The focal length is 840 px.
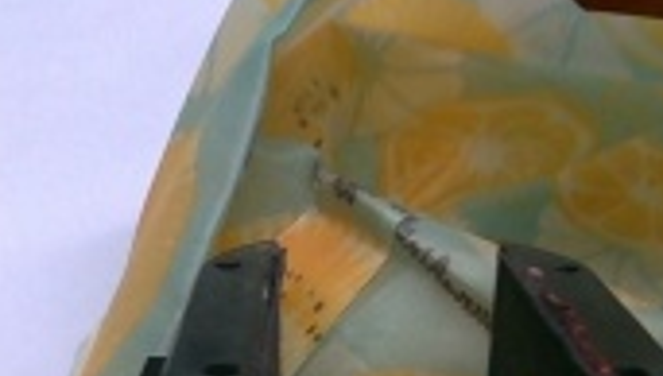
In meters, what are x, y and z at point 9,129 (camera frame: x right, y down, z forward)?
(-0.088, -0.016, 0.231)

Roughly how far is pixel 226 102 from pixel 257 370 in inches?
2.76

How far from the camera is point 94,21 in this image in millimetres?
274

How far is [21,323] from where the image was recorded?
0.593 ft

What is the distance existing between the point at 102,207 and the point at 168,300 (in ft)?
0.325

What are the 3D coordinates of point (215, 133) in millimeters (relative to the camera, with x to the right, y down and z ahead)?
(-19, -8, 136)

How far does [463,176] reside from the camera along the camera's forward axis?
191 millimetres

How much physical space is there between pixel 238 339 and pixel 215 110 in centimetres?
6.6

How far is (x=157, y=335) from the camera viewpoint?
11.5 centimetres

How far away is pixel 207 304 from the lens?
3.44 inches

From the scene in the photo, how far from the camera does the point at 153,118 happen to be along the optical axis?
9.41 inches

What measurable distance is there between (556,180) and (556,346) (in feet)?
0.377

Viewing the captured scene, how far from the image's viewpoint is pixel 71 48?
262mm

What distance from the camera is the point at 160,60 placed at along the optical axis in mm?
261

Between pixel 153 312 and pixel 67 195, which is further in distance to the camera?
pixel 67 195
